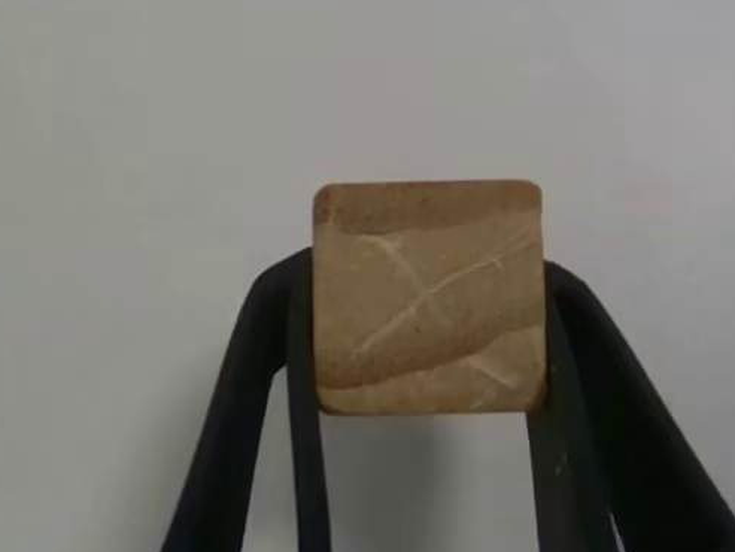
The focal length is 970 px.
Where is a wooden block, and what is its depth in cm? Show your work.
Position in the image: (430, 297)
Edge pixels: (314, 300), (545, 296)
Span in pixels = √((545 − 314)² + (300 − 296)²) = 231 px
True span ≈ 2.6 cm
Distance = focal length × true span / span in pixels = 970 × 2.6 / 231 = 10.9 cm
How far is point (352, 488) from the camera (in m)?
0.159
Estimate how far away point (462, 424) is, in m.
0.160
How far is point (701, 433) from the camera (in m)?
0.158
